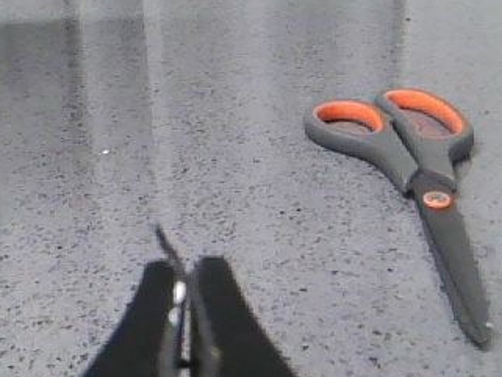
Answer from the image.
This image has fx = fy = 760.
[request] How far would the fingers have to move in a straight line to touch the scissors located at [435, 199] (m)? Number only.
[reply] 0.218
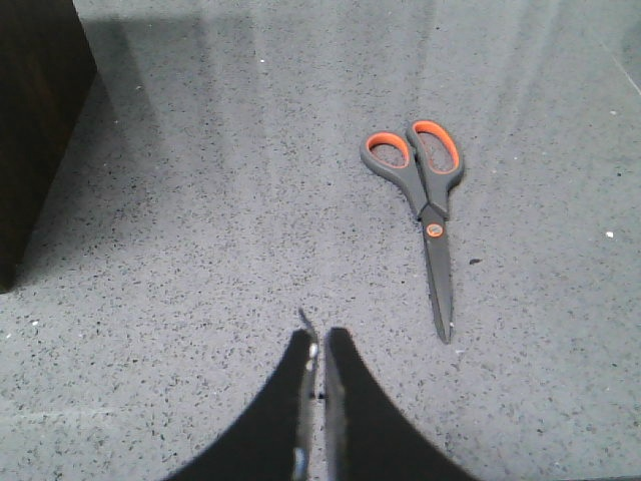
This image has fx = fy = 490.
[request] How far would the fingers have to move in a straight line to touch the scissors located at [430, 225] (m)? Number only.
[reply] 0.236
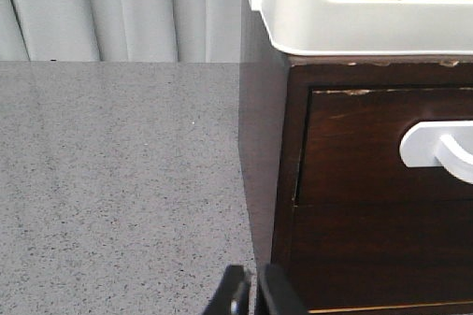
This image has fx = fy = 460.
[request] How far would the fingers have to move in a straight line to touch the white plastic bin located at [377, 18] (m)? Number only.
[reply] 0.169
